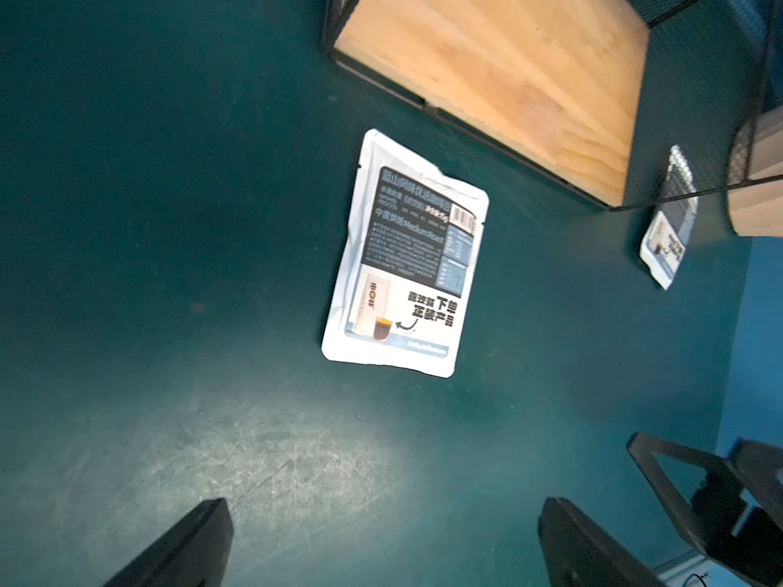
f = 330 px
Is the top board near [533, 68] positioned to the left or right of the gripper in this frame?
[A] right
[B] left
A
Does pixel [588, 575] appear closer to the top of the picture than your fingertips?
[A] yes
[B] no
B
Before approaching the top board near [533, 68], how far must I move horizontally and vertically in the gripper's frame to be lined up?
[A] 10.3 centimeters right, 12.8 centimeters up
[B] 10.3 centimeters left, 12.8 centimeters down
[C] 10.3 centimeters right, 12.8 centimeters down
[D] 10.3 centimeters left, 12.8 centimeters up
A
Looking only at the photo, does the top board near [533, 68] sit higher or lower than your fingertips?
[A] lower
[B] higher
B
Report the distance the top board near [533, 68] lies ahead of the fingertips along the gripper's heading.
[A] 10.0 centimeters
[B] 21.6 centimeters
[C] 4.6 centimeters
B
